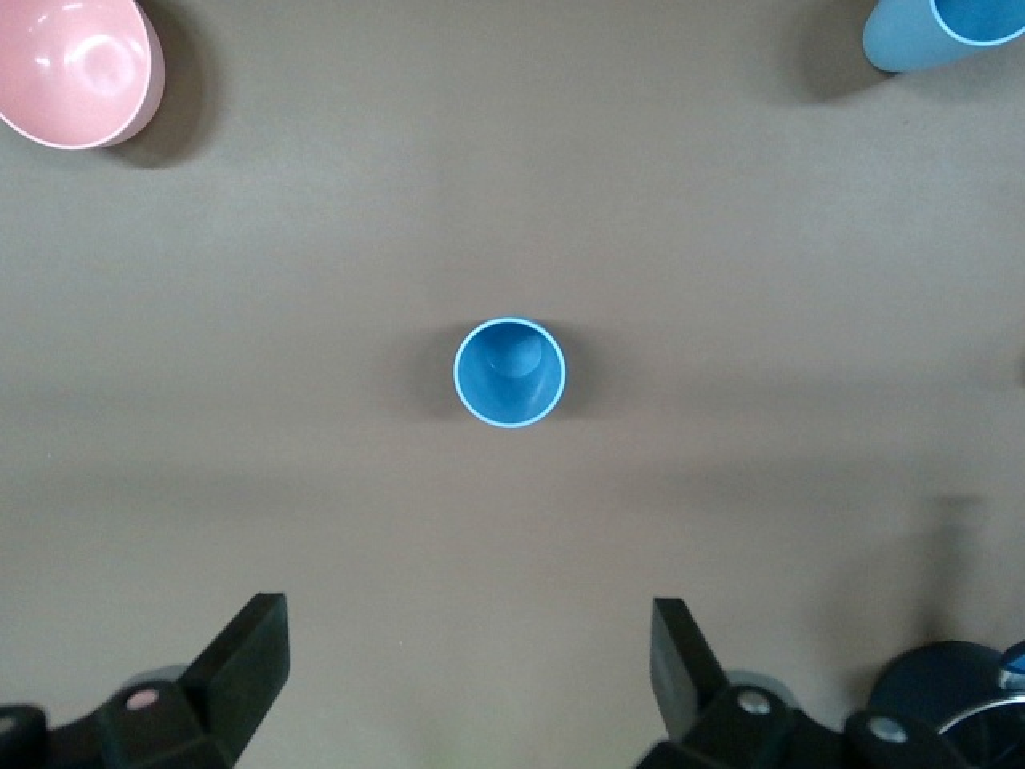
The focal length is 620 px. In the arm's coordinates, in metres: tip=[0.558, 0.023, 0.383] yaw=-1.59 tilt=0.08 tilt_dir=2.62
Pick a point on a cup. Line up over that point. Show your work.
Cup: pixel (510, 364)
Spot straight below the gripper: (516, 373)
Error right in the image: about -0.006 m
Error up in the image: about 0.008 m
Image right, in the arm's axes = (cos(yaw), sin(yaw)) = (cos(-1.59), sin(-1.59)) = (-0.019, -1.000)
Image up, in the arm's axes = (-sin(yaw), cos(yaw)) = (1.000, -0.019)
Move = error right * image right + error up * image up = -0.006 * (-0.019, -1.000) + 0.008 * (1.000, -0.019) = (0.008, 0.006) m
Target = tip + move = (0.558, 0.023) + (0.008, 0.006) = (0.566, 0.029) m
Length of the move = sqrt(0.008^2 + 0.006^2) = 0.010 m
Lined up before the move (within 0.02 m)? 0.010 < 0.02, so yes
